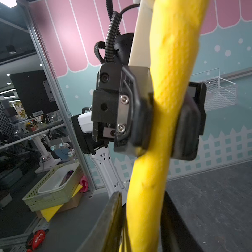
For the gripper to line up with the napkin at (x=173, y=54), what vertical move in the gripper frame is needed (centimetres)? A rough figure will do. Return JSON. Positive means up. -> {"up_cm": 8}
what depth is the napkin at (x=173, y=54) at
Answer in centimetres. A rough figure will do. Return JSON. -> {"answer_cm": 5}
